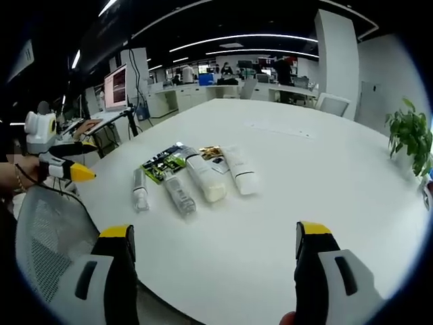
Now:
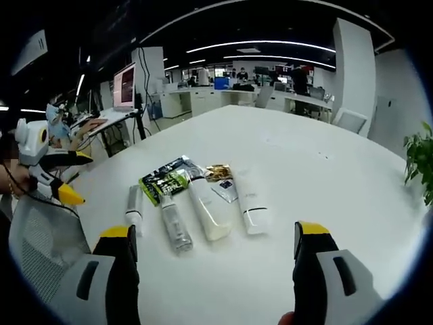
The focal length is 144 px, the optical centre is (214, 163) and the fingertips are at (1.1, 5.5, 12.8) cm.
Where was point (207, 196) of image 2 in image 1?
[203, 166]
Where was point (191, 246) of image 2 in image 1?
[194, 208]
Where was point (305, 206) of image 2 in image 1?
[292, 179]
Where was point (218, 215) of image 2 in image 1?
[214, 179]
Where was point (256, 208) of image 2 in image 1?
[245, 172]
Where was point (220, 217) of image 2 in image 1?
[216, 181]
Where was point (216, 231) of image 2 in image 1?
[214, 192]
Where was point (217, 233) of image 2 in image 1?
[215, 195]
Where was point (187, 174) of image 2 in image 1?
[183, 155]
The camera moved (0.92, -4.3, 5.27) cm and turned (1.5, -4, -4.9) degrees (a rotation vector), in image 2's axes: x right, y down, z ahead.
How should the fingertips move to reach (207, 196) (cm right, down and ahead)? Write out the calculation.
Same point in image 1: (203, 166)
Lens distortion: small
Without the rotation = (203, 166) rotated by (-1.5, 4, 4.9) degrees = (213, 169)
Parallax in y = 169 − 196 = -27 px
Pixels from centre = 169 − 163 = 6 px
Depth = (focal length × move down − pixels from centre × move ahead) / parallax = (144 × (-4.3) − 6 × 5.27) / (-27) = (-619.2 − 31.62) / (-27) = -650.82 / (-27) = 24.1 cm
Right of the camera ≈ -1.2 cm
Down from the camera ≈ 5.7 cm
Offset = (right, down, depth) − fingertips = (-1.2, 5.7, 24.1) − (1.1, 5.5, 12.8) = (-2.3, 0.2, 11.3) cm
Would closing now pinch that exact spot? no
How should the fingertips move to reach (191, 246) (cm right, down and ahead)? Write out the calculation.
Same point in image 1: (194, 208)
Lens distortion: too large to triangulate
Depth ≈ 18.9 cm
Right of the camera ≈ -3.5 cm
Down from the camera ≈ 12.7 cm
Offset = (right, down, depth) − fingertips = (-3.5, 12.7, 18.9) − (1.1, 5.5, 12.8) = (-4.6, 7.2, 6.1) cm
Would closing now pinch that exact spot? no
